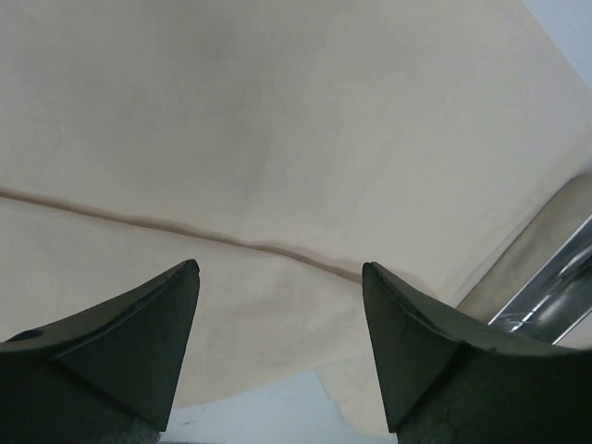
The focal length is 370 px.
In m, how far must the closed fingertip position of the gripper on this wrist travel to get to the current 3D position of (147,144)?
0.140

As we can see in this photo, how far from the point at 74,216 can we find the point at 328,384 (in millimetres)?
348

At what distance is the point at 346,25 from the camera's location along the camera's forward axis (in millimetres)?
222

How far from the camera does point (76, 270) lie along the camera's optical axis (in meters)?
0.268

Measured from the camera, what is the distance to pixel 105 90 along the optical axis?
8.21 inches

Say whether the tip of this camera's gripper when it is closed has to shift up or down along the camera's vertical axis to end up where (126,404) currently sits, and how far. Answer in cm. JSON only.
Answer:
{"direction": "down", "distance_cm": 2.5}

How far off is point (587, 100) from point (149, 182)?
359mm

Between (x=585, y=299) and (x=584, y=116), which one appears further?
(x=585, y=299)

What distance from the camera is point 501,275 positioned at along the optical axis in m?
0.402

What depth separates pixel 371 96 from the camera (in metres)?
0.253

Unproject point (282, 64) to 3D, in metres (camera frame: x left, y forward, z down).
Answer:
(0.007, 0.225, -0.101)

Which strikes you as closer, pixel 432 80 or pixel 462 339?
pixel 462 339

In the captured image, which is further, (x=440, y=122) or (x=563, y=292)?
(x=563, y=292)

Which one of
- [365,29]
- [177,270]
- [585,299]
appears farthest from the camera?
[585,299]

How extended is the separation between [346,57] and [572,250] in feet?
1.001

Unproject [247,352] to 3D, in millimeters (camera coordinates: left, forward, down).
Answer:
(48, 372, 130)

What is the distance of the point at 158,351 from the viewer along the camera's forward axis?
0.105 metres

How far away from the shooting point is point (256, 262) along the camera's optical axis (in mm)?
304

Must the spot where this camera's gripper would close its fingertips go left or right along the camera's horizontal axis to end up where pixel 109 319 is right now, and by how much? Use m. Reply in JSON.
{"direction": "left", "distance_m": 0.038}

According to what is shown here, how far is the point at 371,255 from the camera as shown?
0.339 meters

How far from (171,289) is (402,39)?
216mm

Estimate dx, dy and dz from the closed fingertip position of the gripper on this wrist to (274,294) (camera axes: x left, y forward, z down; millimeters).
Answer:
(13, 184, 45)

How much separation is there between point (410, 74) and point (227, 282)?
0.215 meters

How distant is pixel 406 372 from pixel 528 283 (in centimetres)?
35.8

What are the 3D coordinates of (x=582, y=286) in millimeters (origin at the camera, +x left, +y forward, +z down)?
(-308, 384, 64)

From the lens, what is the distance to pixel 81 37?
192 millimetres

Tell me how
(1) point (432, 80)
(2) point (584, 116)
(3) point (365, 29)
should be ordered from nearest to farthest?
1. (3) point (365, 29)
2. (1) point (432, 80)
3. (2) point (584, 116)
